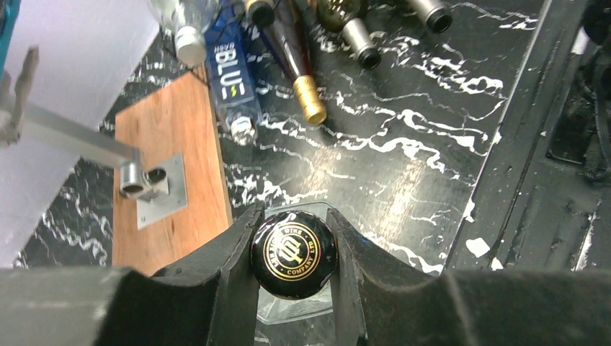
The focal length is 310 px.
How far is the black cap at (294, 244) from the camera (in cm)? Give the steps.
Real span ≈ 3.0 cm
Edges: (294, 211), (294, 298)
Span in pixels = 298 − 211 = 87 px
Distance = focal length × real span ÷ span in pixels = 310 × 3.0 ÷ 87 = 10.7 cm
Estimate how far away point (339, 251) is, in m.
0.10
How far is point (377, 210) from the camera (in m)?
0.37
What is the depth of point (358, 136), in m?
0.42
